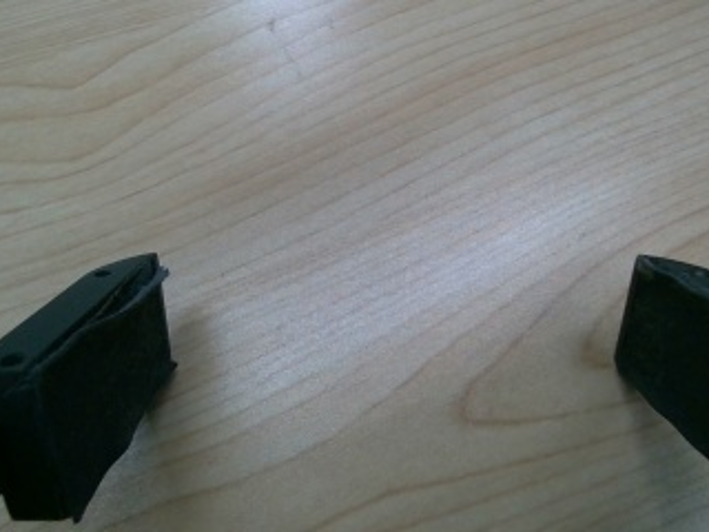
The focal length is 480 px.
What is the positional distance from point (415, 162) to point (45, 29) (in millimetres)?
115

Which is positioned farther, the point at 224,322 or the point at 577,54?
the point at 577,54

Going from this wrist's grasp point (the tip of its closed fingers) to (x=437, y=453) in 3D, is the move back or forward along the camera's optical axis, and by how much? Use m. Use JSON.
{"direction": "back", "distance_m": 0.023}

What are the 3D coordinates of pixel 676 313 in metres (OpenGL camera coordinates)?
(0.050, -0.007, -0.075)

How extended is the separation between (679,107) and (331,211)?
0.312 ft

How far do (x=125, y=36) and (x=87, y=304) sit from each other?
4.00 inches

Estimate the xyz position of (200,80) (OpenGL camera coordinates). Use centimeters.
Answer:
(-4.2, 5.0, -12.8)

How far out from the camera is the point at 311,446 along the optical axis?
89 mm

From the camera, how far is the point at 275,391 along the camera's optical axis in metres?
0.094

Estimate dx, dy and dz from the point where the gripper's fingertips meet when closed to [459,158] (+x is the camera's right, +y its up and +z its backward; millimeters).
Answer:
(18, 33, -5)

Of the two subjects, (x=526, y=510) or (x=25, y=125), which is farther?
(x=25, y=125)

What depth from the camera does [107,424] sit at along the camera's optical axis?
0.067m

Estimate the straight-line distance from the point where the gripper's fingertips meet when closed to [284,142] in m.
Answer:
0.045

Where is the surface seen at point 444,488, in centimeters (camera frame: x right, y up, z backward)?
(1.6, -4.0, -8.7)

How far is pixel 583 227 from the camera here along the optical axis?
0.361 feet

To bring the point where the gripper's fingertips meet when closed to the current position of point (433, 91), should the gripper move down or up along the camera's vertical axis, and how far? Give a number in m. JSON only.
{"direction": "up", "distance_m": 0.052}

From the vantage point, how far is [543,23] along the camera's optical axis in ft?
0.454

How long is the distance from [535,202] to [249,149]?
7.0cm

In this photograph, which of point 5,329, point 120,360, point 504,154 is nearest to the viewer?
point 120,360

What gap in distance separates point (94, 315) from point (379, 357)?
0.173 feet

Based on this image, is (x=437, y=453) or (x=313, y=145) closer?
(x=437, y=453)

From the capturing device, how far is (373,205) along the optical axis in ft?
0.367

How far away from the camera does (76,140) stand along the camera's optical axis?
119mm

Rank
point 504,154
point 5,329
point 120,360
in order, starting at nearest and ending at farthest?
point 120,360
point 5,329
point 504,154

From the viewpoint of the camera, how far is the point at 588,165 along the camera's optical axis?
0.118 metres

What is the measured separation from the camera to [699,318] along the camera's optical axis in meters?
0.072

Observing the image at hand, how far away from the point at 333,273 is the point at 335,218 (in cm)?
1.4
